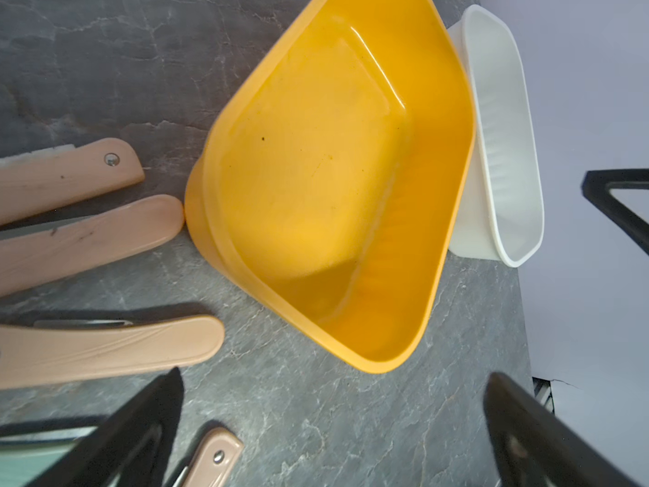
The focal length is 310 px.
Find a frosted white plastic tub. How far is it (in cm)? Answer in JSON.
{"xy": [495, 229], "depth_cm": 29.1}
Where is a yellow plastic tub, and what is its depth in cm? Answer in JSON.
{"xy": [327, 179], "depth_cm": 23.6}
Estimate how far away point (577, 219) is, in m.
0.496
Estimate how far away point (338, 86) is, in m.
0.254
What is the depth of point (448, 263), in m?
0.353
